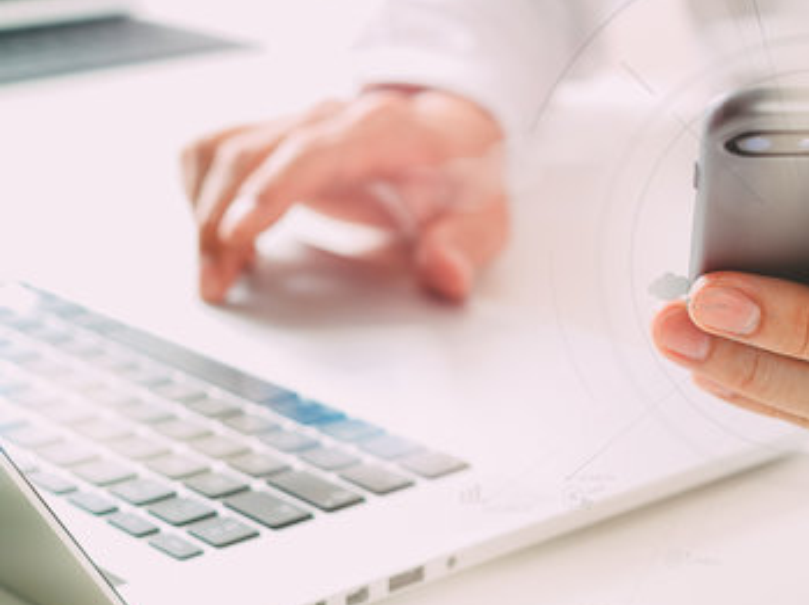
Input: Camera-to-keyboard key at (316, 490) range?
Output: 442 millimetres
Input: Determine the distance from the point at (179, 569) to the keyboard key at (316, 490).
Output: 40 millimetres
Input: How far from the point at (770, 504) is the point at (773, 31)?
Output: 112 millimetres
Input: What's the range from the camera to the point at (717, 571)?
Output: 439 millimetres
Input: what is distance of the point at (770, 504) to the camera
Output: 460 millimetres
